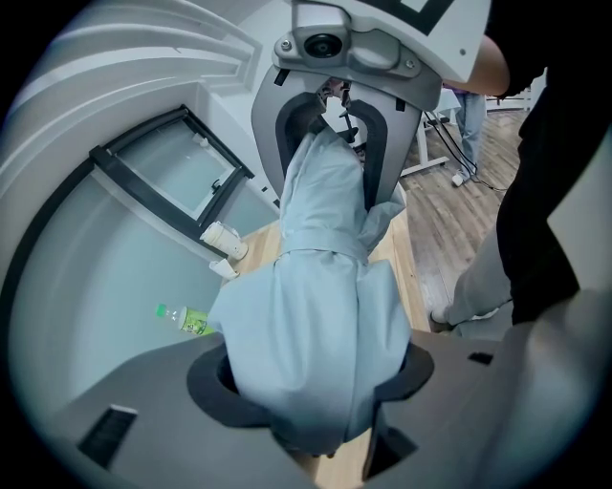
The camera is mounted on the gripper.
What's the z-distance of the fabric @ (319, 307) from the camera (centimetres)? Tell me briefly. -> Approximately 6.3 centimeters.
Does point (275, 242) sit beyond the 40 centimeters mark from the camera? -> yes
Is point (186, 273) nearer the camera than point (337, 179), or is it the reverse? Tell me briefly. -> It looks like point (337, 179) is nearer.
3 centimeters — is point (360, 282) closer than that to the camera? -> no
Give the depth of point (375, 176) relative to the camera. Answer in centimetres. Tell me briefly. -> Roughly 9.5 centimeters.
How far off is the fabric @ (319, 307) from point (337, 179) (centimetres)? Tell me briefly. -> ~9.4 centimeters
